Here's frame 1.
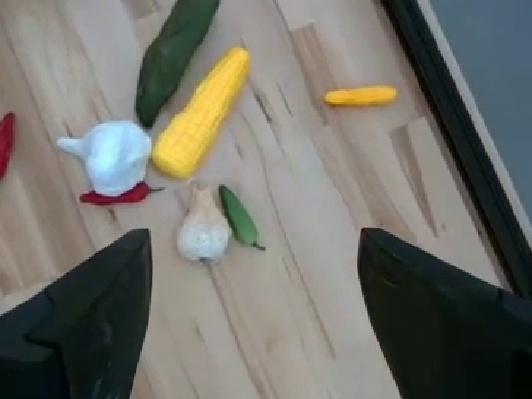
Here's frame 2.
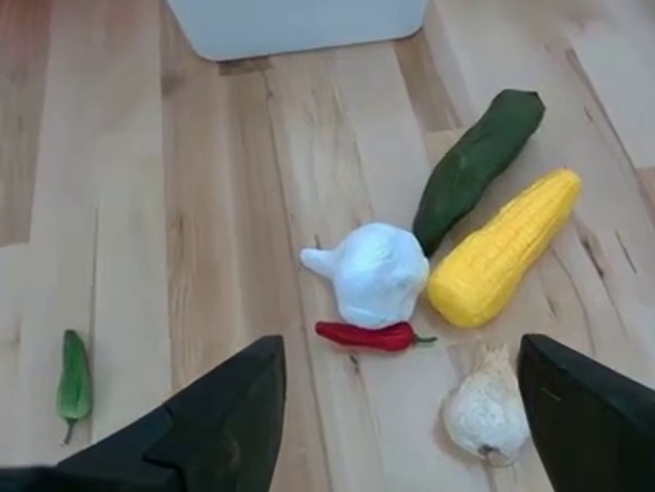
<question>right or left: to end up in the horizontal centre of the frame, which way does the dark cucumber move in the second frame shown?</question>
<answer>left</answer>
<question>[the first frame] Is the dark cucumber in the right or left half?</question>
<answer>left</answer>
